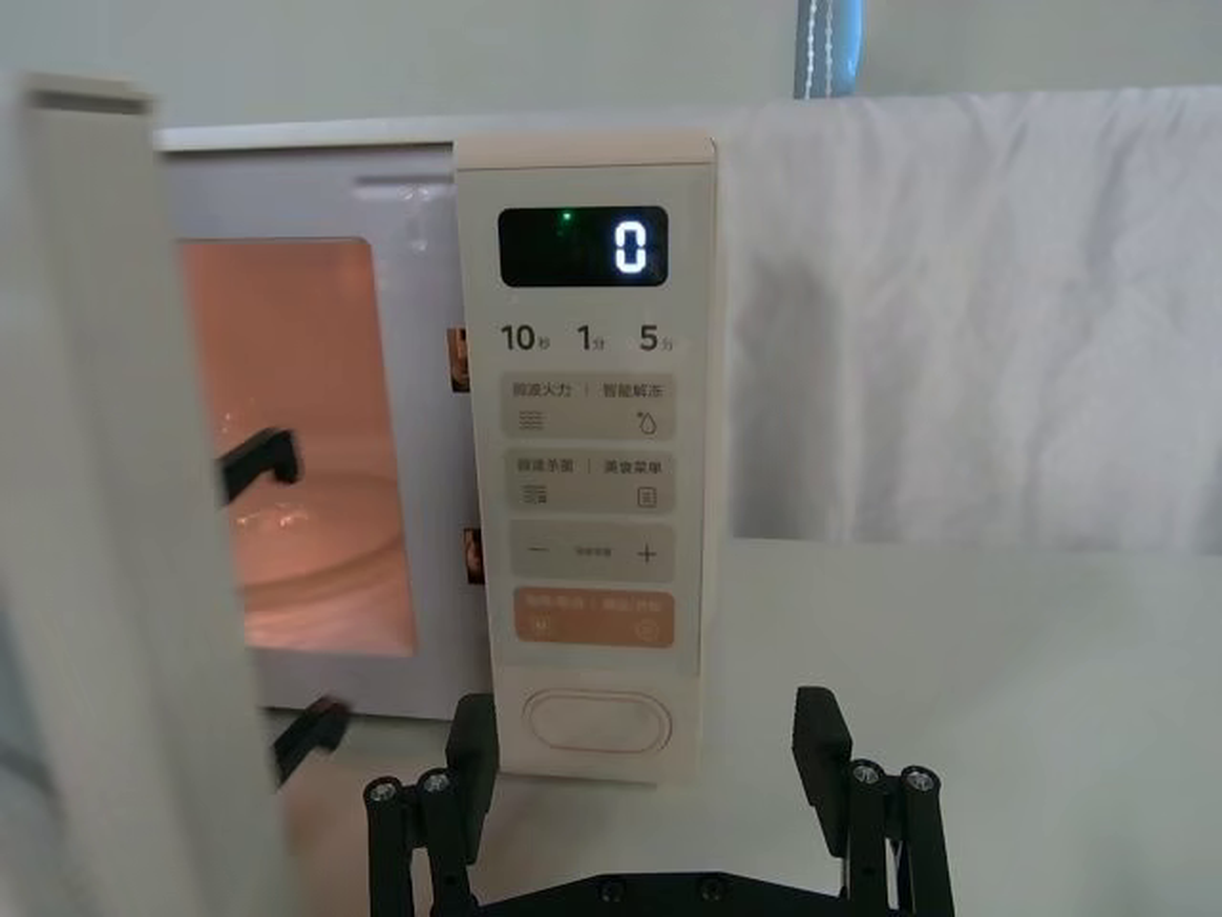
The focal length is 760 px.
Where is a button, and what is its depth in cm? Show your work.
Pixel: (596, 723)
Opposite edges: (523, 718), (670, 724)
Size in pixels = √((670 - 523)² + (724 - 718)²) = 147 px
Physical size ≈ 5.8 cm
Depth = focal length · physical size / size in pixels = 760 · 5.8 / 147 = 30.0 cm
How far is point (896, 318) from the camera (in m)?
0.580
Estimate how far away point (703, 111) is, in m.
0.564
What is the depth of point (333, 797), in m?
0.312
